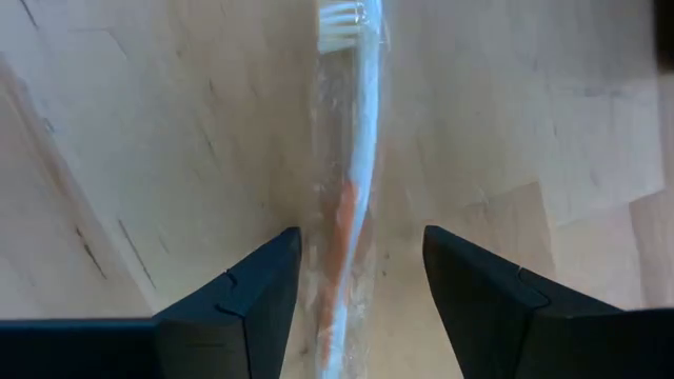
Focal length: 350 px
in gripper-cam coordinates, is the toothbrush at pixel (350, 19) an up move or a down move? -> up
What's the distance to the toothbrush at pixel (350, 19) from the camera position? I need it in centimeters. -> about 8.6 cm
